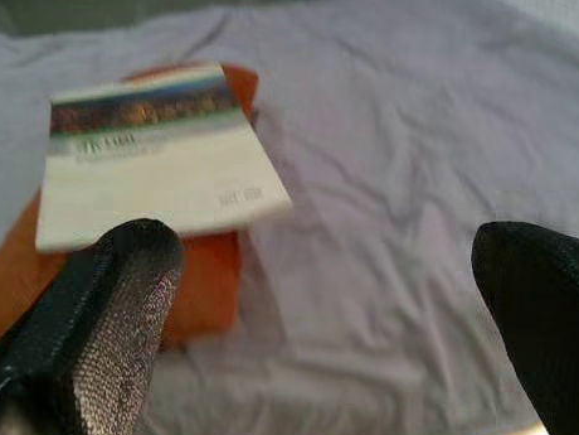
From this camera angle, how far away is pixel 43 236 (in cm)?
40.1

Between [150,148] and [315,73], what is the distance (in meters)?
0.46

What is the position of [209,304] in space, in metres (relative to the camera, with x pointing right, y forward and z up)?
(-0.061, 0.393, -0.066)

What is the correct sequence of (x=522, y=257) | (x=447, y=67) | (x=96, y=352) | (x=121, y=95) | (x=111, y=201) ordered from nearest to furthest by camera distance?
(x=96, y=352), (x=522, y=257), (x=111, y=201), (x=121, y=95), (x=447, y=67)

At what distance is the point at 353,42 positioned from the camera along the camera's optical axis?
0.98 metres

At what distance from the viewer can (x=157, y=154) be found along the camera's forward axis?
501 mm

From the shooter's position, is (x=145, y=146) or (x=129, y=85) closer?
(x=145, y=146)

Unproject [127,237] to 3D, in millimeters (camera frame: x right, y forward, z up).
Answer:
(-27, 87, -3)

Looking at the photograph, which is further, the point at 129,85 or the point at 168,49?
the point at 168,49

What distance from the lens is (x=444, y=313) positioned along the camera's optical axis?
0.47m

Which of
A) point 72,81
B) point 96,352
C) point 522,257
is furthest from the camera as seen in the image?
point 72,81

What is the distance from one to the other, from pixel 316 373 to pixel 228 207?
0.16 m

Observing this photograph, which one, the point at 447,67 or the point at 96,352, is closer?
the point at 96,352

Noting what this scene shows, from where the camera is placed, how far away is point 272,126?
75.8 cm

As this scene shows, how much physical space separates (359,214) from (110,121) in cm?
28.8

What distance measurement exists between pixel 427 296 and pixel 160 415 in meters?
0.26

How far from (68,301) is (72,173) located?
1.461 feet

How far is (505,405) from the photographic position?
0.48 meters

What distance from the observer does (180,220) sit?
42.1 centimetres

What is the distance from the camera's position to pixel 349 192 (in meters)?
0.60

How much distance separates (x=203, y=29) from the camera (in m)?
1.13

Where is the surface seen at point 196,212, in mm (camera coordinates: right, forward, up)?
(-77, 428, 4)

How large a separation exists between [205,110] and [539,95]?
0.48 m
